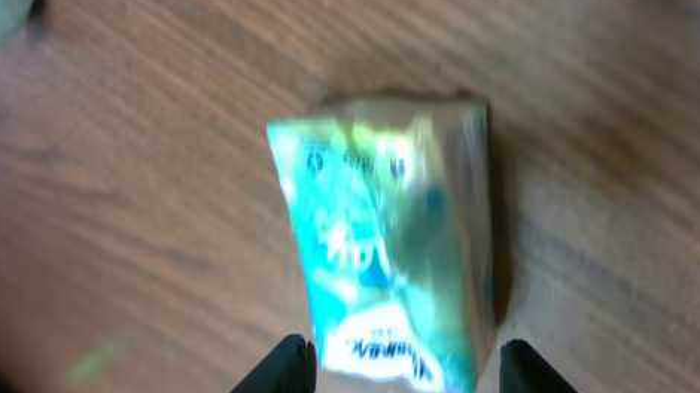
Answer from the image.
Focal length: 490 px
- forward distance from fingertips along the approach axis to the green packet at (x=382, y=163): 2.4 cm
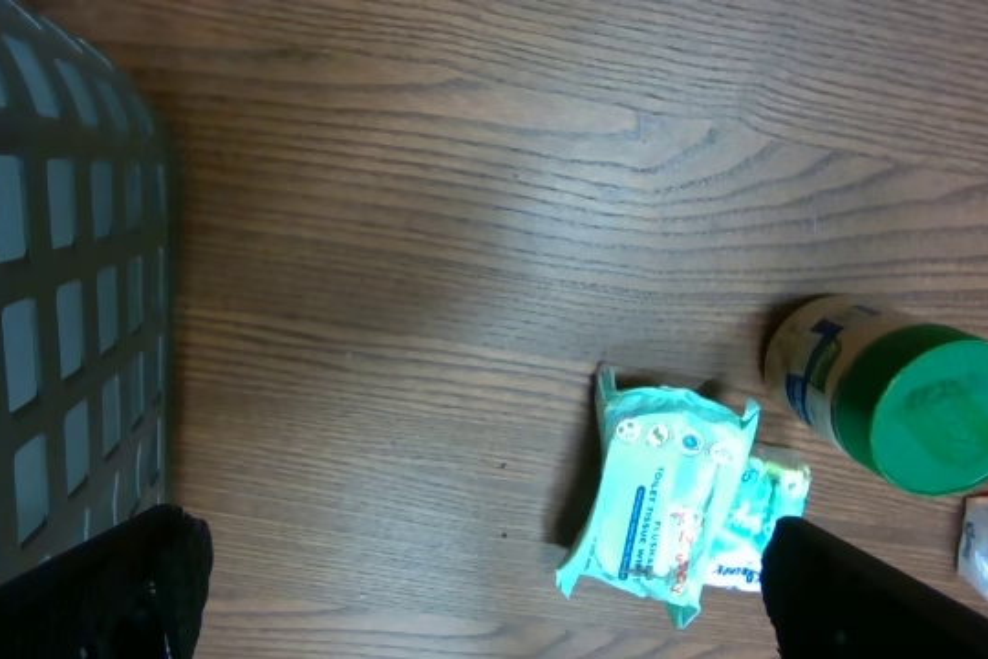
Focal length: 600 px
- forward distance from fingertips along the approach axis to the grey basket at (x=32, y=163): 7.1 cm
